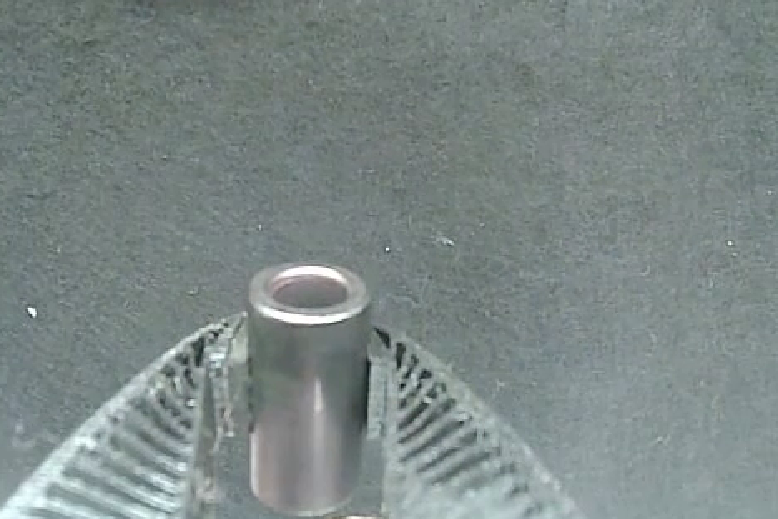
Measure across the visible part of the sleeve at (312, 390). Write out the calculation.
Actual size ~ 1.9 cm
Edge pixels: (250, 390), (368, 390)
Size in pixels = 368 - 250 = 118 px
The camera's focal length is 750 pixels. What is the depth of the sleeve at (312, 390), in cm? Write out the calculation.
Depth = focal length * actual size / size in pixels = 750 * 1.9 / 118 = 12.1 cm
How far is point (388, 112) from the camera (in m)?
0.253
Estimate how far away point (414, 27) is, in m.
0.249
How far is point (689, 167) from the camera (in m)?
0.241
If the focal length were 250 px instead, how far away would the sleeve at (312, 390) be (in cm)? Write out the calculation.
Depth = focal length * actual size / size in pixels = 250 * 1.9 / 118 = 4.0 cm
